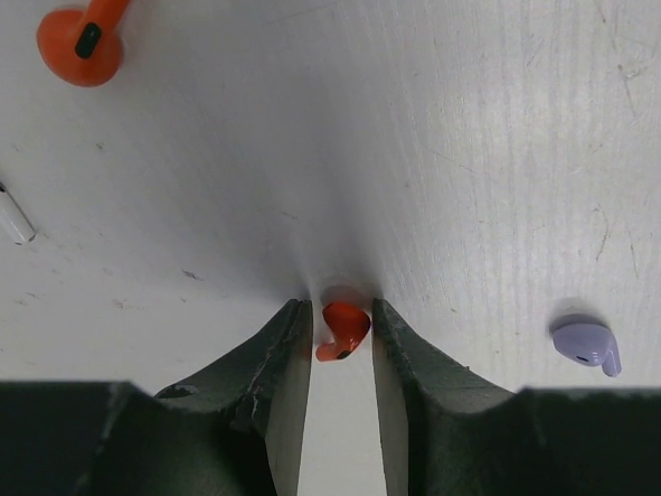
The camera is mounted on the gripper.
With the surface at [551, 17] as zero, what's the depth of the surface at [653, 358] in millimeters? Answer: About 62 mm
Guess how far the surface at [387, 289] is from the lens. In millimeters, please. Answer: About 144 mm
Looking at this photo, is the surface at [512, 237] or the surface at [322, 75] farther from where the picture was taken? Answer: The surface at [512, 237]
Need depth of the surface at [430, 65] from the camera. In millimeters, please. Answer: About 99 mm
